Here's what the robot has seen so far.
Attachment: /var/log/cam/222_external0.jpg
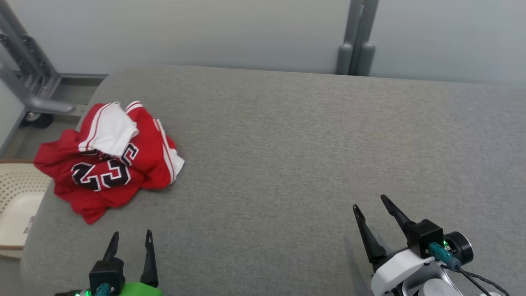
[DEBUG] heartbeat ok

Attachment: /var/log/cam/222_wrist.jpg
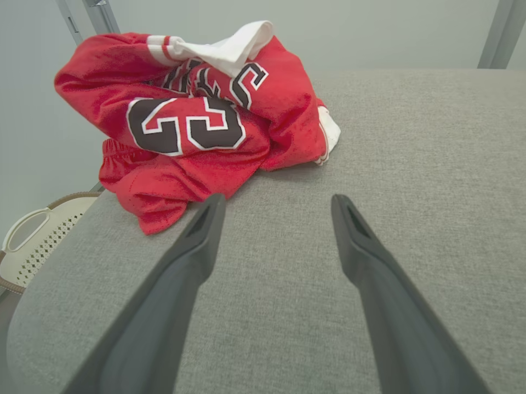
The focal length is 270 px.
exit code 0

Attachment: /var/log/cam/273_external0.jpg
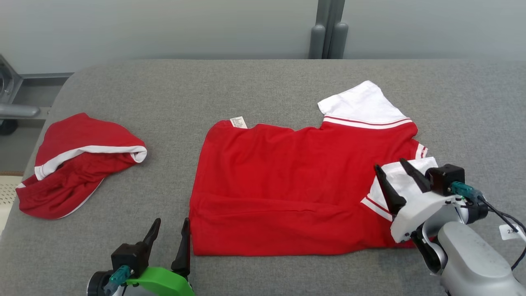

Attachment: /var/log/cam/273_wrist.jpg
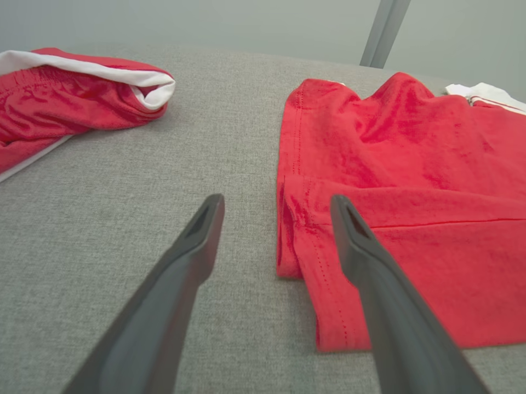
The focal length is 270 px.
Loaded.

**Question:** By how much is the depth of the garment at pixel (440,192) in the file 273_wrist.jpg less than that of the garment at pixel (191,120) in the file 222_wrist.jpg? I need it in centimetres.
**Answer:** 3.3 cm

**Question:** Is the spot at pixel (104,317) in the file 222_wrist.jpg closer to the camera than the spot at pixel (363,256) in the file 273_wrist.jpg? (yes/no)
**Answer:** No

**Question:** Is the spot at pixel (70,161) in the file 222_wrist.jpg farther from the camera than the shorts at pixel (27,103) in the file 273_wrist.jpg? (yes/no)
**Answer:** Yes

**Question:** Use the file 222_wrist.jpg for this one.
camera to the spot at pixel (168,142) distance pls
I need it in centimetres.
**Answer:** About 20.2 cm

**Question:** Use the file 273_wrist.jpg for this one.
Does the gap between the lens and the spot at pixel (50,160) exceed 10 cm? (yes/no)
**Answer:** Yes

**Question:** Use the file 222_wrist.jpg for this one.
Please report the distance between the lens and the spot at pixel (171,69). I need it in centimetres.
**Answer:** About 21.1 cm

